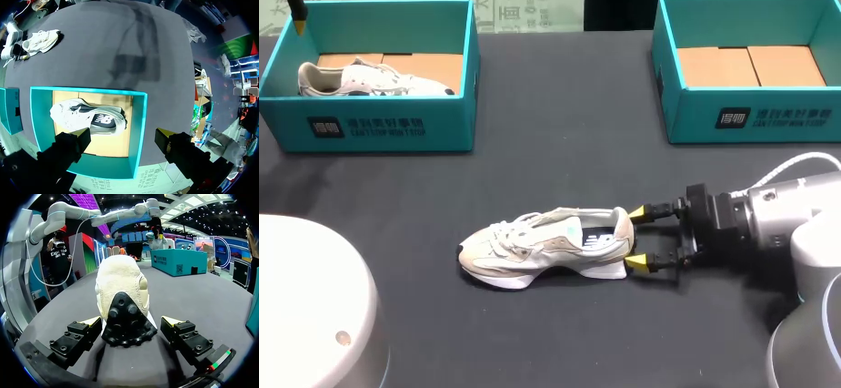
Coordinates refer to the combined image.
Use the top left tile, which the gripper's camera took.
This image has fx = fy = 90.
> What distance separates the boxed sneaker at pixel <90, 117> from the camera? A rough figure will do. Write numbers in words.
Twenty-three centimetres
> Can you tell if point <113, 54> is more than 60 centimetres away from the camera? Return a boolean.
False
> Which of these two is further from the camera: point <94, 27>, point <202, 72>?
Point <202, 72>
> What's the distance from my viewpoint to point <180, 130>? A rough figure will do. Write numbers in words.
Thirty-nine centimetres
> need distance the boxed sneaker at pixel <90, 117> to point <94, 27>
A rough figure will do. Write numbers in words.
Forty centimetres
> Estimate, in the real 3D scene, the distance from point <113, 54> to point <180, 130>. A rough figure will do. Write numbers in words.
Forty-eight centimetres
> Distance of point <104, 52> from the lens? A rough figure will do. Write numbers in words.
Thirty-two centimetres
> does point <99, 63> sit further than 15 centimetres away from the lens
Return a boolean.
True
